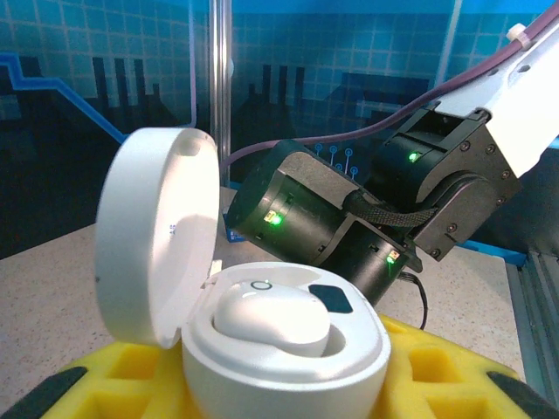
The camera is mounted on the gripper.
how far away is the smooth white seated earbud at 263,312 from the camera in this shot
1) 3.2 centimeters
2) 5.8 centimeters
2
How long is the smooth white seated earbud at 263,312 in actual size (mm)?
20 millimeters.
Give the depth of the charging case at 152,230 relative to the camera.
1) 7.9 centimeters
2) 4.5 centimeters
2
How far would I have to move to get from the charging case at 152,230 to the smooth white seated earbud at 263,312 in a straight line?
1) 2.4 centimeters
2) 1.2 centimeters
1
